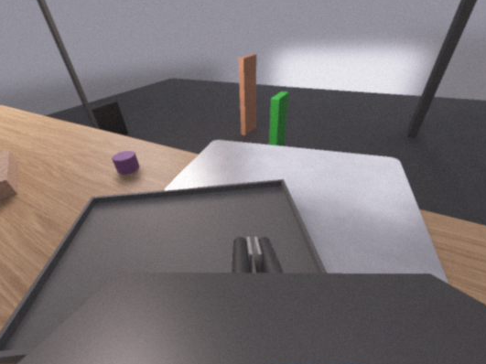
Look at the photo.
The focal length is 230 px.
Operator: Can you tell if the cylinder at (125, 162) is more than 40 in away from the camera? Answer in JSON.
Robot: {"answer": false}
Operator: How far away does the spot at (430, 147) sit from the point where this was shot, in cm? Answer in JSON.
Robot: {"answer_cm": 230.3}
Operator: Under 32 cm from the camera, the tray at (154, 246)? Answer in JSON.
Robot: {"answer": true}
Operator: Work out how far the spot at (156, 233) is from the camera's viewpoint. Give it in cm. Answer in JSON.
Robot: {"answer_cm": 27.5}
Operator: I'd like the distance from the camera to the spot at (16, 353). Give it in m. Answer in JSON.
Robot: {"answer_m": 0.161}
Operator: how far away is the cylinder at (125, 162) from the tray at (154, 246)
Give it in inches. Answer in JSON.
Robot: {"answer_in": 7.6}
